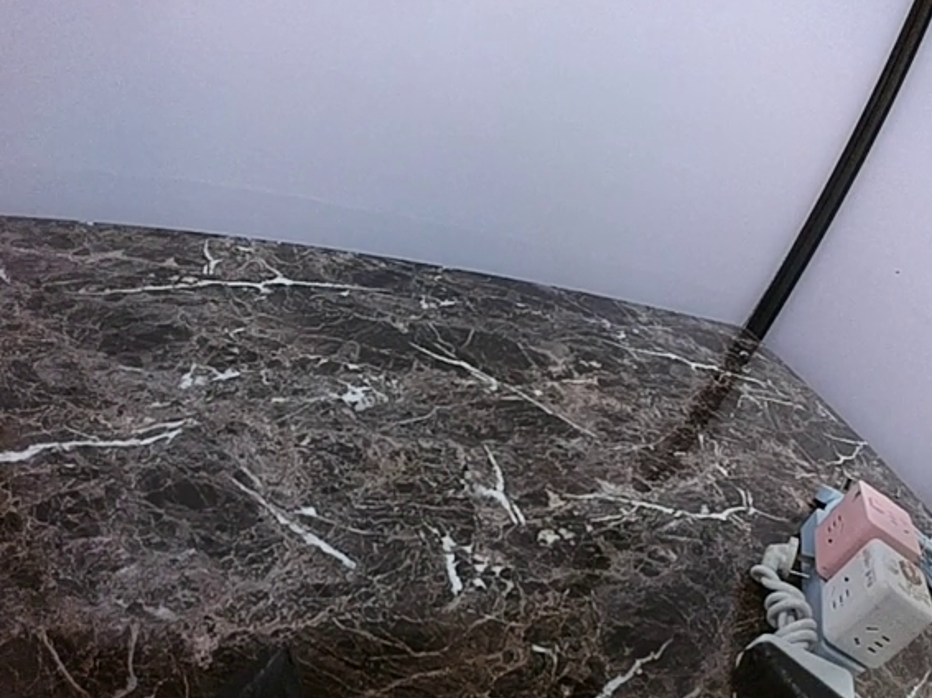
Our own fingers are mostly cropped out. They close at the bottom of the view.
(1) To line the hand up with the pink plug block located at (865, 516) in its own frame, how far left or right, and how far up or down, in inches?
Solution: Go 9.4 inches to the right and 5.1 inches down.
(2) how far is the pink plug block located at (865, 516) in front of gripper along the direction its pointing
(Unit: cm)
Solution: I'd say 20.5 centimeters.
